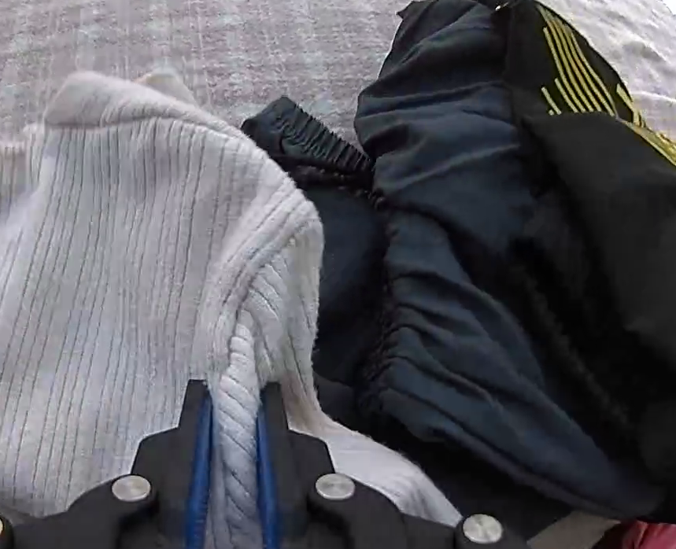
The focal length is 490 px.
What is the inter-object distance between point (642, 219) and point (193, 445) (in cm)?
15.9

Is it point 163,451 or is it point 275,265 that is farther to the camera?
point 275,265

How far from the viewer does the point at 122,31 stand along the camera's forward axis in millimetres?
225

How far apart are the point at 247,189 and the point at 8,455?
10.8cm

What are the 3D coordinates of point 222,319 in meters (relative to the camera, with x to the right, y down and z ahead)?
(-0.028, 0.011, 0.116)

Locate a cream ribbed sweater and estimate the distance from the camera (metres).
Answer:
(42, 248), 0.140 metres

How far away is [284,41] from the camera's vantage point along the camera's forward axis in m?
0.241

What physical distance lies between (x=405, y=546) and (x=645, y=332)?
0.113 metres

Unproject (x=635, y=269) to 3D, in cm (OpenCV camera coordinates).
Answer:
(10.2, -0.1, 14.2)

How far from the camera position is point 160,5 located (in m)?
0.237

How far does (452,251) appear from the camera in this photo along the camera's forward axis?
15.8cm

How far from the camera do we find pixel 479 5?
199 mm

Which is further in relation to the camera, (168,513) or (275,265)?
(275,265)

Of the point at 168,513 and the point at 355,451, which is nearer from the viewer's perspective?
the point at 168,513

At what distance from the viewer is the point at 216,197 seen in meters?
0.134

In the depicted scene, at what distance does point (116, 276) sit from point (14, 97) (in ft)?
0.482

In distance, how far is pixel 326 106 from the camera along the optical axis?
0.230m

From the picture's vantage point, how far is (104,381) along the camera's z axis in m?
0.129
